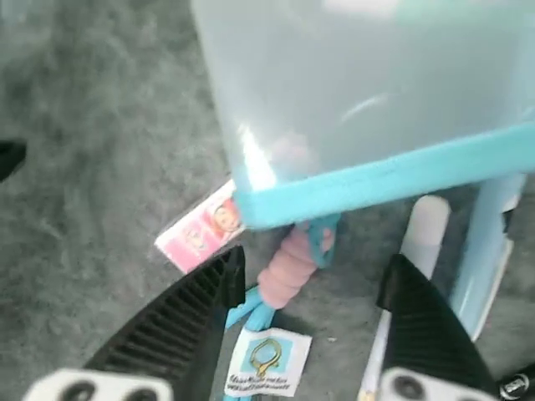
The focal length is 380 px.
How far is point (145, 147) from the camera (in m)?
0.13
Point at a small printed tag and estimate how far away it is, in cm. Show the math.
Pixel: (262, 364)
Edges: (233, 356), (301, 373)
Span in the image = sqrt((301 - 233)^2 + (373 - 356)^2) = 70 px
Physical span ≈ 2.8 cm
Distance = focal length * physical span / span in the image = 380 * 2.8 / 70 = 15.2 cm
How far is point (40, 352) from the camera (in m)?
0.16
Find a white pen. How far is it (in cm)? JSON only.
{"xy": [420, 238], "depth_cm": 13.7}
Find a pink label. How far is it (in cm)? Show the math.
Pixel: (201, 234)
Edges: (169, 259), (235, 206)
Span in the image = sqrt((235 - 169)^2 + (259 - 206)^2) = 85 px
Physical span ≈ 2.9 cm
Distance = focal length * physical span / span in the image = 380 * 2.9 / 85 = 13.0 cm
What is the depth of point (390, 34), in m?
0.12
